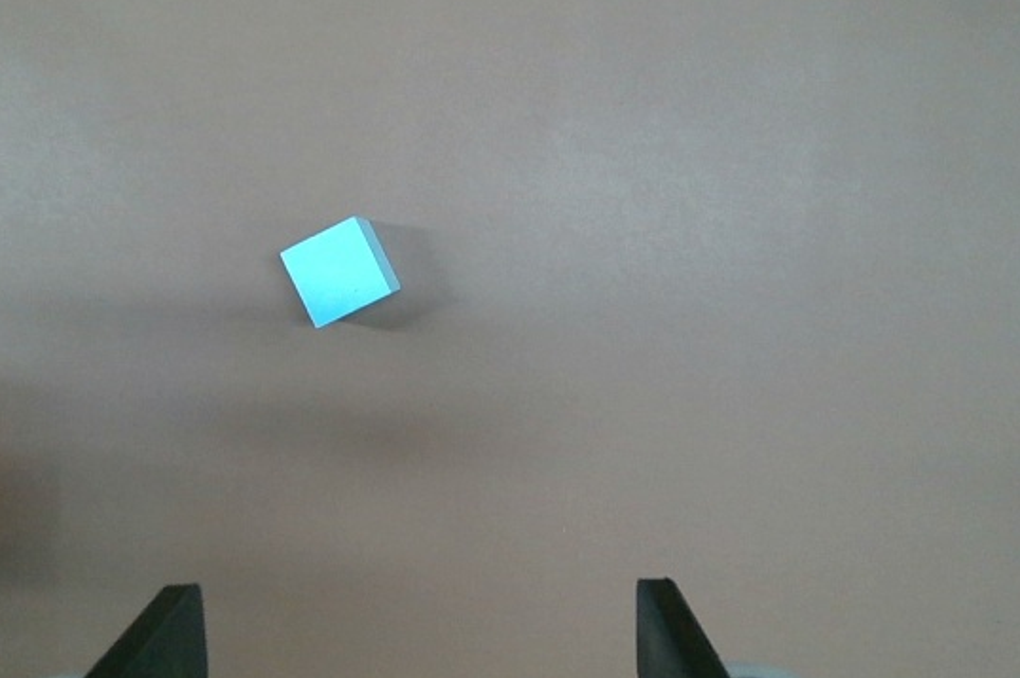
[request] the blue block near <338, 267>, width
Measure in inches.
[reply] 2.5 inches
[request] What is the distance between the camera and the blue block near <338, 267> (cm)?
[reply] It's roughly 50.6 centimeters from the lens.
